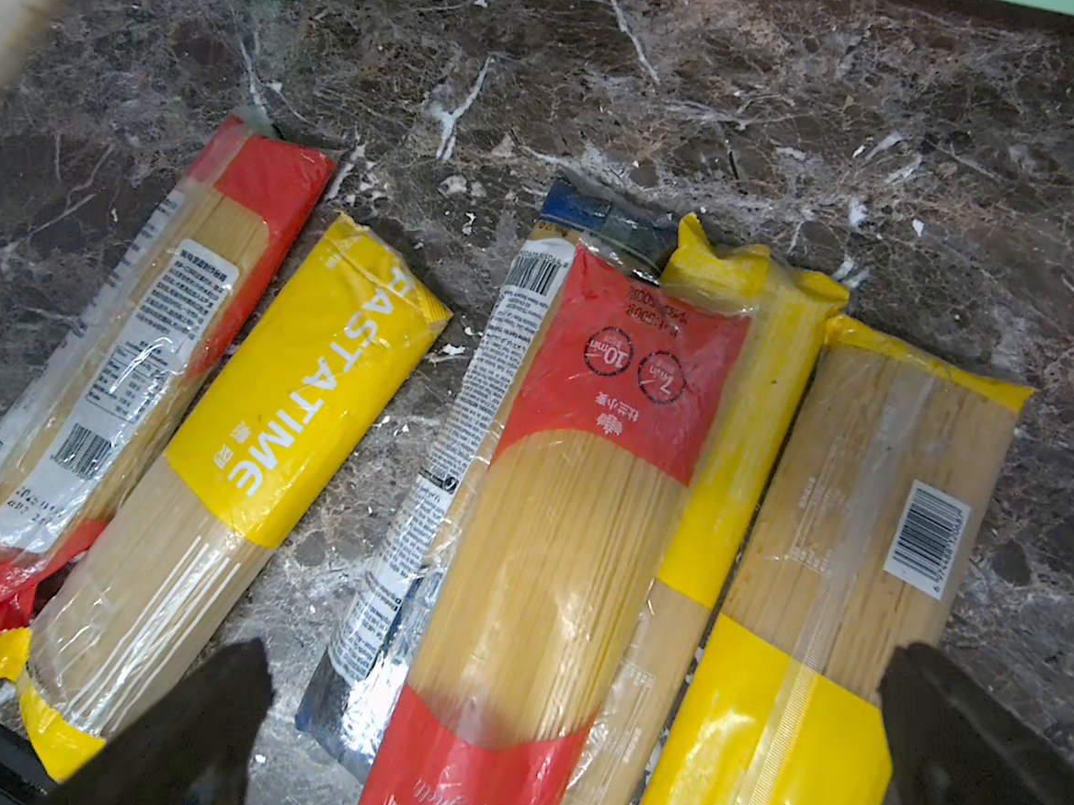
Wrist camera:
Q: Which one is deeper in the image, the PASTATIME pack @ 287,421 or the red-topped pack @ 576,517? Reply in plain English.
A: Between the red-topped pack @ 576,517 and the PASTATIME pack @ 287,421, the greater distance from the camera belongs to the PASTATIME pack.
Q: Before the grasp: does the PASTATIME pack @ 287,421 fit within a 6 inches grip aperture? Answer yes or no.
A: Yes
Q: Not the pixel distance, the real one: how far is the PASTATIME pack @ 287,421 from the red-topped pack @ 576,517? Reply in plain English.
A: The red-topped pack @ 576,517 lies at a distance from the PASTATIME pack @ 287,421 of about 6.2 inches.
